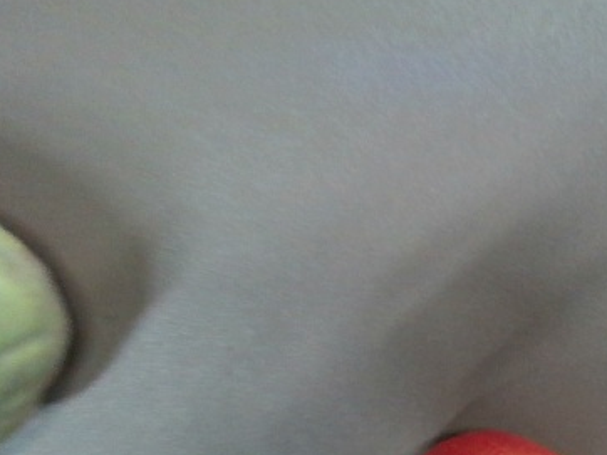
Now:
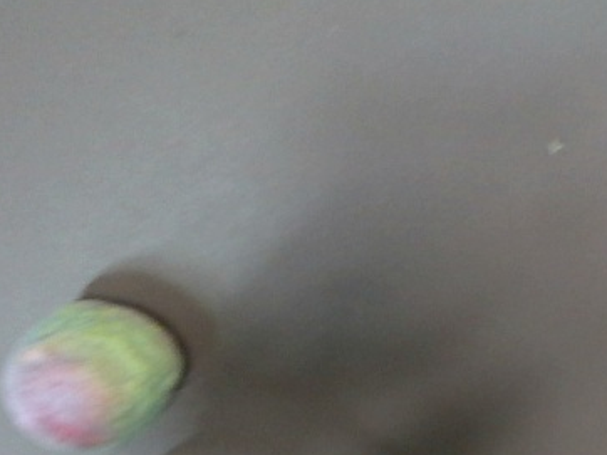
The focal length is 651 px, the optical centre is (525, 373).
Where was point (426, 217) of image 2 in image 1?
[596, 43]
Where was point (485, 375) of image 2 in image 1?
out of view
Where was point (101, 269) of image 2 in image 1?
out of view
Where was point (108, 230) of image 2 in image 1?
out of view
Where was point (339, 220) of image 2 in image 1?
[422, 43]
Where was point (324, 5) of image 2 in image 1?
out of view
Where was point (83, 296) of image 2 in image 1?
out of view
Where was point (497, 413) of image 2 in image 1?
out of view
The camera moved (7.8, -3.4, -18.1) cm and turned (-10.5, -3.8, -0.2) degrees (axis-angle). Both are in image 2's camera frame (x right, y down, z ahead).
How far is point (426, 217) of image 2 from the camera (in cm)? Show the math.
Match in image 1: (596, 43)
Lens distortion: small
Corrected for the turn = (596, 43) rotated by (10.5, 3.8, 0.2) degrees = (653, -129)
Disparity in y = -129 − 217 = -346 px
Pixels from centre = -129 − 373 = -502 px
Depth = (focal length × move down − pixels from centre × move ahead) / disparity = (651 × (-3.4) − (-502) × (-18.1)) / (-346) = (-2213.4 − 9086.2) / (-346) = -11299.6 / (-346) = 32.7 cm
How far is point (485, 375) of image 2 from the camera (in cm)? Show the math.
Match in image 1: out of view, so can't triangulate
Depth ≈ 37.4 cm
